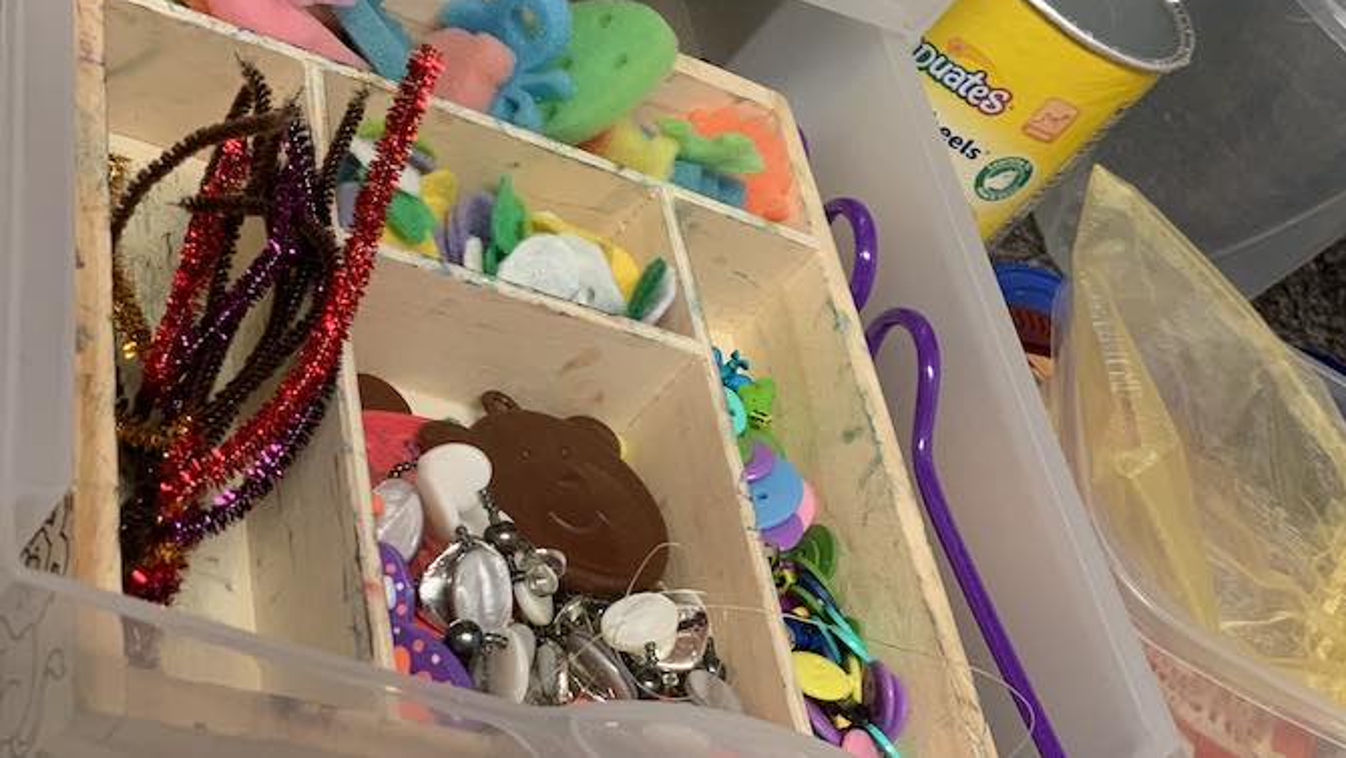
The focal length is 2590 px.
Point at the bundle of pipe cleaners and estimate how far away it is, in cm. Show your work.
Pixel: (211, 304)
Edges: (135, 594), (420, 47)
Apparent size = √((420 − 135)² + (594 − 47)²) = 617 px
Physical size ≈ 15.9 cm
Depth = focal length × physical size ÷ apparent size = 2590 × 15.9 ÷ 617 = 66.7 cm
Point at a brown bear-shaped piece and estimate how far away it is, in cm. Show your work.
Pixel: (567, 493)
Edges: (483, 417), (661, 576)
Apparent size = √((661 − 483)² + (576 − 417)²) = 239 px
Physical size ≈ 6.9 cm
Depth = focal length × physical size ÷ apparent size = 2590 × 6.9 ÷ 239 = 74.8 cm
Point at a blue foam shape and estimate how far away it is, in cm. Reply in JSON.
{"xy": [527, 41], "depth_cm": 78.2}
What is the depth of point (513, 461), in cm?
74.0
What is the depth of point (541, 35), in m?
0.781
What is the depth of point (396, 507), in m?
0.696
